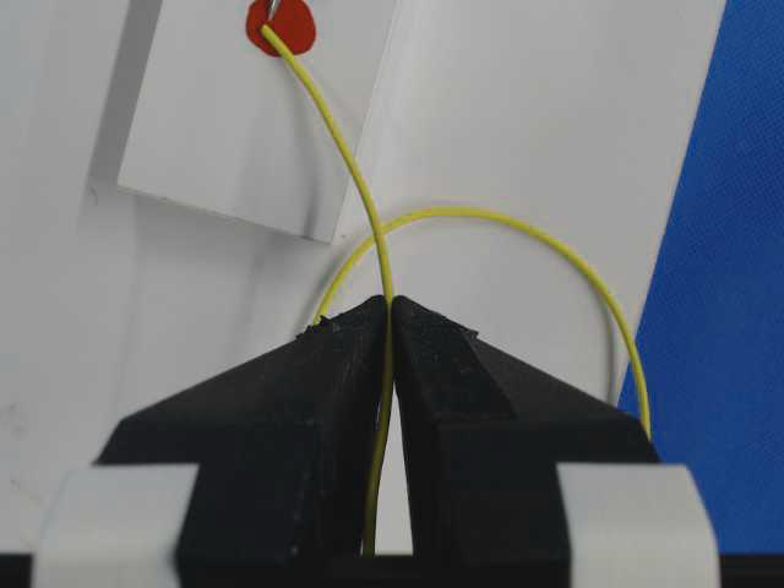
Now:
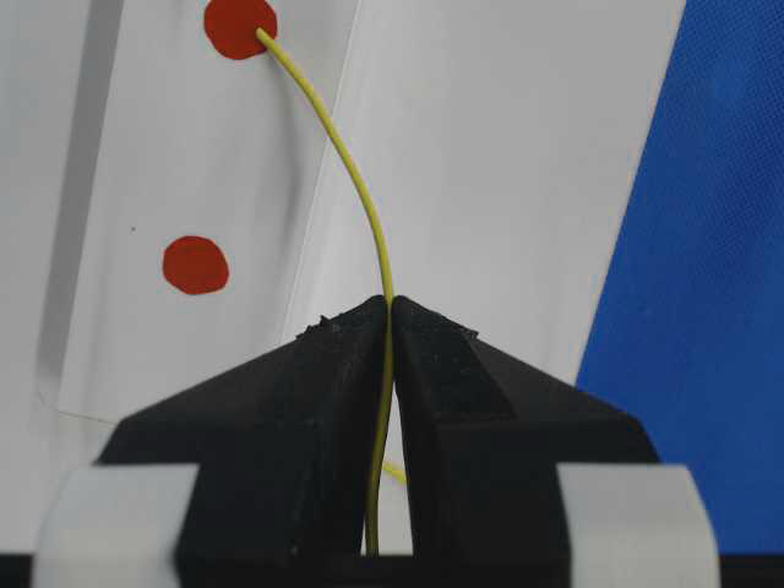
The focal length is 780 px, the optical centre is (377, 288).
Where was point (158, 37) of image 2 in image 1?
out of view
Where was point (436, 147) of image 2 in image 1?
out of view
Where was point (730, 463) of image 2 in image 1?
out of view
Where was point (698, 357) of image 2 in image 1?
out of view
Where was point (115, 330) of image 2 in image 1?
[190, 89]
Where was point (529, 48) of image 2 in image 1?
out of view
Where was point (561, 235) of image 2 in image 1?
[647, 48]
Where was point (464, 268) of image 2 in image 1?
[548, 78]
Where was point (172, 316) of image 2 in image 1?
[251, 77]
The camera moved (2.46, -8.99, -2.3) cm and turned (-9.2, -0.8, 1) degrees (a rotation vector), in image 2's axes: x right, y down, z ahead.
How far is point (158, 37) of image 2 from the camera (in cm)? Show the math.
Match in image 1: out of view, so can't triangulate
Depth ≈ 18.7 cm
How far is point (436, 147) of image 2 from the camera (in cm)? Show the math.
Match in image 1: out of view, so can't triangulate
Depth ≈ 22.5 cm
